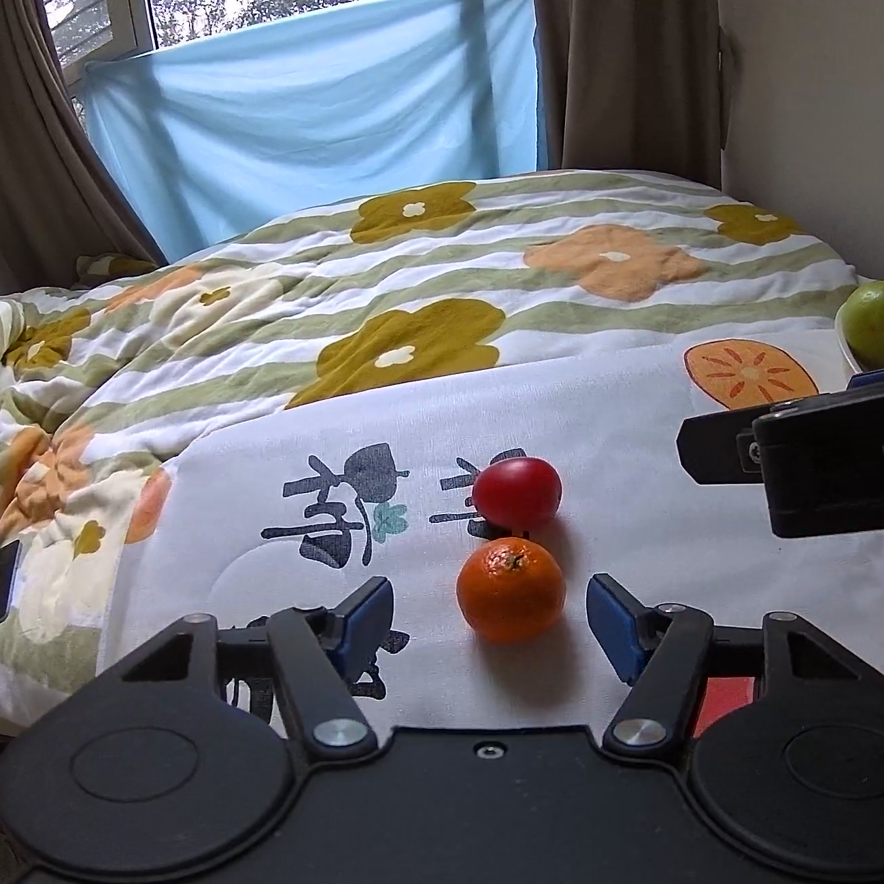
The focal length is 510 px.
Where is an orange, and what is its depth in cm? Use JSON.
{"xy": [512, 590], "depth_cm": 16.0}
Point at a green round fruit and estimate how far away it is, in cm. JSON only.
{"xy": [882, 314], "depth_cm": 19.5}
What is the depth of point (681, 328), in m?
0.614
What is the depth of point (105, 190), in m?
0.931
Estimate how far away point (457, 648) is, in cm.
17.3
